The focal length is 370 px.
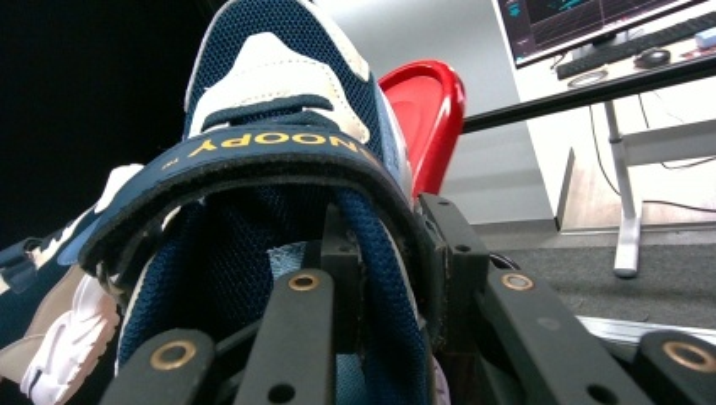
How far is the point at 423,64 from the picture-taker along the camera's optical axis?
0.31 meters

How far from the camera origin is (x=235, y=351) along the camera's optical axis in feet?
0.21

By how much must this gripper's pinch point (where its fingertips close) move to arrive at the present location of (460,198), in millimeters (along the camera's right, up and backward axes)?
(519, 25, -1771)

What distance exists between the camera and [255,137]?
0.247 feet

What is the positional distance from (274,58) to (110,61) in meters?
1.29

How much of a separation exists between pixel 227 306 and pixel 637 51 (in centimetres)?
144.5

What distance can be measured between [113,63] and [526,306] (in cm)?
137.3

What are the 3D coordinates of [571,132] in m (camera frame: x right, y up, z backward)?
(1.126, 0.365, -1.918)

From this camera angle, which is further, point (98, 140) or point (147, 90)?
point (147, 90)

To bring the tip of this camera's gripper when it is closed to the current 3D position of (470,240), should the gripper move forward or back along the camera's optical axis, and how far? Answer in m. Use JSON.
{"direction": "back", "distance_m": 0.031}

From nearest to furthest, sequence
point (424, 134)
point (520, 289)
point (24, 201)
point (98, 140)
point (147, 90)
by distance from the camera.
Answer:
point (520, 289)
point (424, 134)
point (24, 201)
point (98, 140)
point (147, 90)

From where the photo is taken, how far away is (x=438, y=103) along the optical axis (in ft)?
0.92

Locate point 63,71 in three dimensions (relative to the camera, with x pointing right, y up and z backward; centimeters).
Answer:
(-81.9, 36.3, -101.5)

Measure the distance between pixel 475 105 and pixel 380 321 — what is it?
1.66 metres

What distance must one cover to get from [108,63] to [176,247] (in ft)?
4.30

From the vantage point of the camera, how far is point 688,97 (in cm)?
145.1

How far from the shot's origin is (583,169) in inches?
79.14

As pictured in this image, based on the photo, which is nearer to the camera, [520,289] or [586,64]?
[520,289]

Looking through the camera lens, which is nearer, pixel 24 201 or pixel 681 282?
pixel 24 201

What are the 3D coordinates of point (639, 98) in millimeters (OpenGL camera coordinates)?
(1161, 425, -1499)

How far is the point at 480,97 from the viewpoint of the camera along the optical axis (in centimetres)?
156.9

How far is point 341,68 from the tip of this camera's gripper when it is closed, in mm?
50

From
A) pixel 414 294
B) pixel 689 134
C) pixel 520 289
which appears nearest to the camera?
pixel 520 289

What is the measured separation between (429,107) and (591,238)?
1.63 m

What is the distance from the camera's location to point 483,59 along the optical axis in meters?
1.48

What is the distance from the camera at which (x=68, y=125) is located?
40.21 inches

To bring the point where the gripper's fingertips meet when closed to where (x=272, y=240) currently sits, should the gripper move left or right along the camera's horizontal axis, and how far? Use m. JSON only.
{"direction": "left", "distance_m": 0.033}
